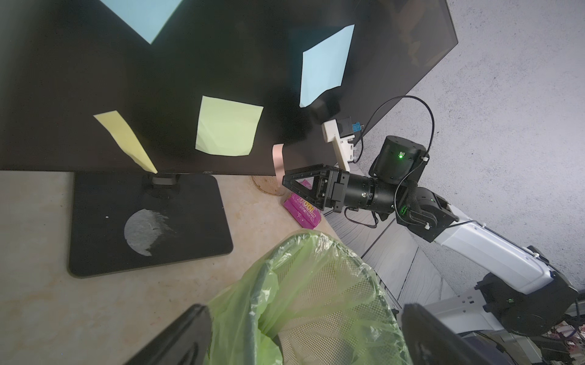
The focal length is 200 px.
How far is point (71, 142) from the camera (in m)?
0.203
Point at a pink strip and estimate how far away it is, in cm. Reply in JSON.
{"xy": [277, 148], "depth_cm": 35.5}
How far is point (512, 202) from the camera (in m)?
0.588
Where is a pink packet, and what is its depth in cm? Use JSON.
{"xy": [305, 213], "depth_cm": 66.0}
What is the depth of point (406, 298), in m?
0.785
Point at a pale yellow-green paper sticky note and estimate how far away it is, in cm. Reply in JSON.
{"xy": [110, 119], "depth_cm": 20.1}
